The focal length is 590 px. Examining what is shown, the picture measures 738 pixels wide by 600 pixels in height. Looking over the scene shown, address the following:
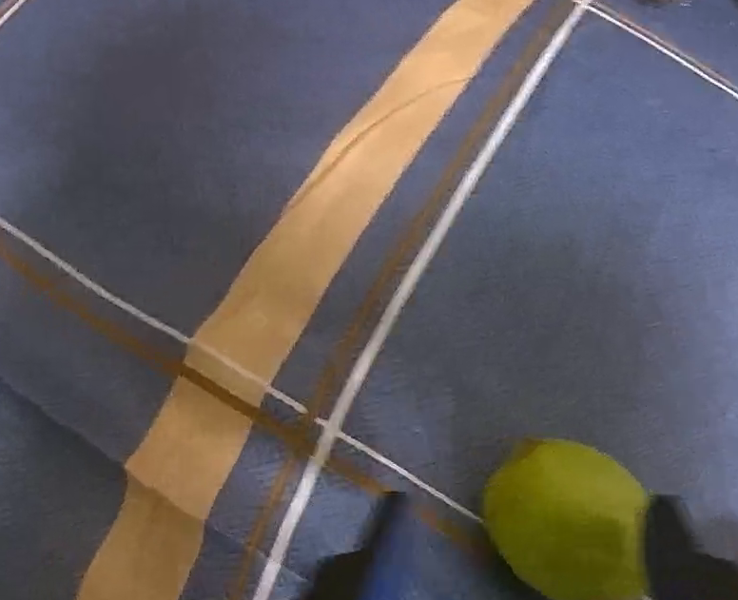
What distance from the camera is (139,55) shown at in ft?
0.658

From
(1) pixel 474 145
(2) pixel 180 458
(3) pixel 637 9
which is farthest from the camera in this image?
(3) pixel 637 9

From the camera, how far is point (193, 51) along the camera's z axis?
20.2 cm

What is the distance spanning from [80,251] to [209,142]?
0.178 feet

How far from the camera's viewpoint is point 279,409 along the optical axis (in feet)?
0.501

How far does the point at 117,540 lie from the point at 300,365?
0.230ft

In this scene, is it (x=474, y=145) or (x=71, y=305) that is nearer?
(x=71, y=305)

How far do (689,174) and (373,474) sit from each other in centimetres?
16.3

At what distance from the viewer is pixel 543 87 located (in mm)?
207

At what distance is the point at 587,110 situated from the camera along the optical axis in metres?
0.205

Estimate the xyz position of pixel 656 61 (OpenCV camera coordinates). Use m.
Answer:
(0.123, -0.112, 0.224)

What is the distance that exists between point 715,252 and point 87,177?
22.3cm

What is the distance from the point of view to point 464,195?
184 millimetres

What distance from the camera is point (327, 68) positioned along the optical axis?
20.1cm

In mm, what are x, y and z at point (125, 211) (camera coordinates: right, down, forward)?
(-79, -28, 173)

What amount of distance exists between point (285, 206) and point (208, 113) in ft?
0.161

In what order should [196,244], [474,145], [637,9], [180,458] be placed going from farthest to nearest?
[637,9], [474,145], [196,244], [180,458]

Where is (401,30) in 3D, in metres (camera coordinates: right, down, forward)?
(0.008, -0.106, 0.213)

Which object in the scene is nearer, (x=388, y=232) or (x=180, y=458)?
(x=180, y=458)

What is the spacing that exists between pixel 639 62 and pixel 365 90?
12.4cm

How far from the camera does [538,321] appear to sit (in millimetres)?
169

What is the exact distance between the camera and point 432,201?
0.182 meters
